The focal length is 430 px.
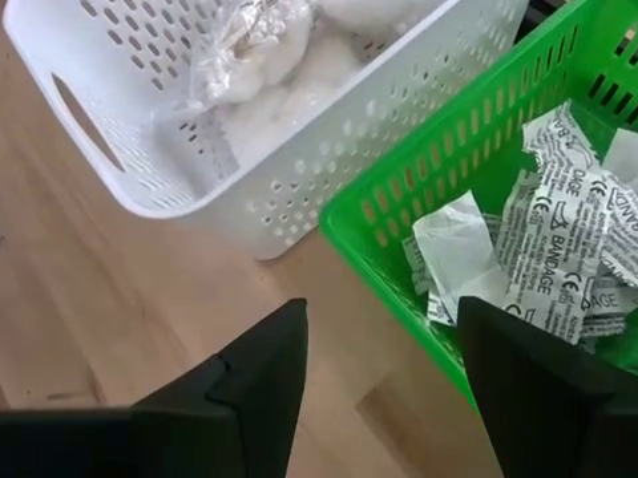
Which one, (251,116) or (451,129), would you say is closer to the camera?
(451,129)

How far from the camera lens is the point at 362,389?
18.4 centimetres

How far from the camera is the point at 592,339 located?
0.160 meters

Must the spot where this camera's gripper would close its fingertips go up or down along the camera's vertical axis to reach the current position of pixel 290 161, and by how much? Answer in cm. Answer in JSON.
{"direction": "up", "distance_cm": 4.4}

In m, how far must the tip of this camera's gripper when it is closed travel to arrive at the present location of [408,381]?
0.085

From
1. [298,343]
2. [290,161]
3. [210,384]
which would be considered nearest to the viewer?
[210,384]

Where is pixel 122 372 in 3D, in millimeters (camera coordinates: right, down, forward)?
(-94, 65, 215)

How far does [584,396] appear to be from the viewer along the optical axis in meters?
0.057

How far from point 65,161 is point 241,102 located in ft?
0.420

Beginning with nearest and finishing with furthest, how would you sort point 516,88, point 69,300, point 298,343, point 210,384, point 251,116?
point 210,384, point 298,343, point 516,88, point 251,116, point 69,300

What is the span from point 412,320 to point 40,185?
24.4cm

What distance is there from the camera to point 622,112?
0.586ft

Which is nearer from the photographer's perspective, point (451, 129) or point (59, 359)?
point (451, 129)

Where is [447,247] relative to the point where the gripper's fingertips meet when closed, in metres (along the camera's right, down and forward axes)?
(0.031, -0.015, 0.055)

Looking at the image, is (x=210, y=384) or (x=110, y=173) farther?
(x=110, y=173)

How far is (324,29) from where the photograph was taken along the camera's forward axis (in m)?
0.190

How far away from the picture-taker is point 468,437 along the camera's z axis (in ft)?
0.548

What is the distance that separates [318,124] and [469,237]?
7.4 cm

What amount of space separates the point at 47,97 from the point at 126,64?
0.078 metres

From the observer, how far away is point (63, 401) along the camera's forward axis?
0.218 meters

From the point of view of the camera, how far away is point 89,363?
0.221 metres

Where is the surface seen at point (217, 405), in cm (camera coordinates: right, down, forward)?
(-1.3, 2.2, 5.8)

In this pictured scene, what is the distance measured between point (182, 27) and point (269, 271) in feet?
0.455

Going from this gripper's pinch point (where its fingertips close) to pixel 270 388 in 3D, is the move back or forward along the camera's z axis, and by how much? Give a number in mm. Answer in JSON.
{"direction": "back", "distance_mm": 36}

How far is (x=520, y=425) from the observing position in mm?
74

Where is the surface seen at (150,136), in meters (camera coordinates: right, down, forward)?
(-0.089, -0.055, 0.236)

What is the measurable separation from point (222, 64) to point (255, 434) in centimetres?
16.3
